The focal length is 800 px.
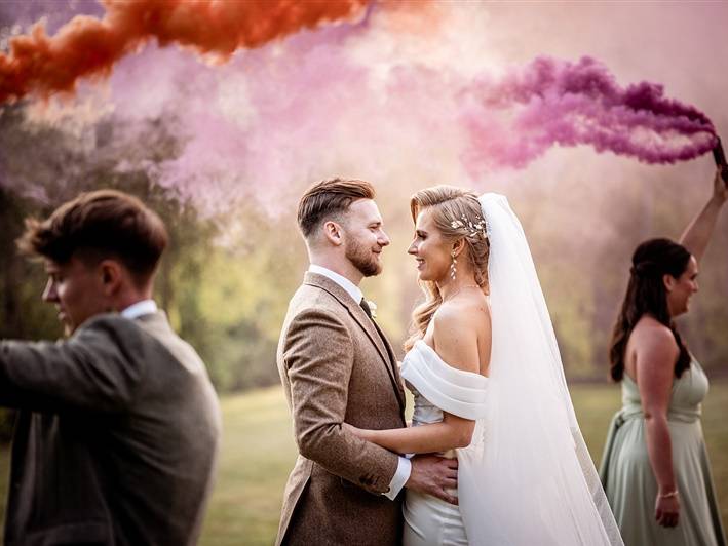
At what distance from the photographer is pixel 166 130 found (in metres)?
6.78

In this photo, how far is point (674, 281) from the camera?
453 centimetres

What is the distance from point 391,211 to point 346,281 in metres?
9.63

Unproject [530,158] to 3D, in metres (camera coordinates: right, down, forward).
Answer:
(1.14, -0.78, 5.45)

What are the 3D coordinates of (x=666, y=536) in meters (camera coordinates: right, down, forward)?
(1.64, 1.43, 4.30)

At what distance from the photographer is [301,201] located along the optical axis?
11.5ft

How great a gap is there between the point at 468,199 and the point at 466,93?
9.10ft

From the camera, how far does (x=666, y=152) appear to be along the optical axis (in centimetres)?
477

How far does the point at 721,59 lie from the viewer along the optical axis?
423 inches

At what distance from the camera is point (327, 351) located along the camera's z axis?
3.08 m

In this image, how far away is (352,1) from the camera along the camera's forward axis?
5760 millimetres

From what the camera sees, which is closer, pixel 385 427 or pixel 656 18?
pixel 385 427

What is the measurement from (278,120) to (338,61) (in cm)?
82

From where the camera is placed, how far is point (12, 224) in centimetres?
956

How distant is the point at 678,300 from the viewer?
457 cm

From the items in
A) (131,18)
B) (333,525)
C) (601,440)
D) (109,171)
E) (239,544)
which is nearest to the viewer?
(333,525)

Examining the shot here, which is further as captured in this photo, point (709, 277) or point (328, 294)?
point (709, 277)

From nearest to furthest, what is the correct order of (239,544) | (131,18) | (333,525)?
(333,525) → (131,18) → (239,544)

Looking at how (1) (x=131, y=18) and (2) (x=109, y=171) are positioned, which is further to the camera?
(2) (x=109, y=171)

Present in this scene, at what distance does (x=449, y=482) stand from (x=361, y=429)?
0.44 m

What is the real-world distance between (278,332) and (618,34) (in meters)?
8.97

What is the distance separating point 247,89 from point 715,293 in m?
11.9

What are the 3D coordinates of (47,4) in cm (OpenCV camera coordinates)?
(-203, -172, 516)
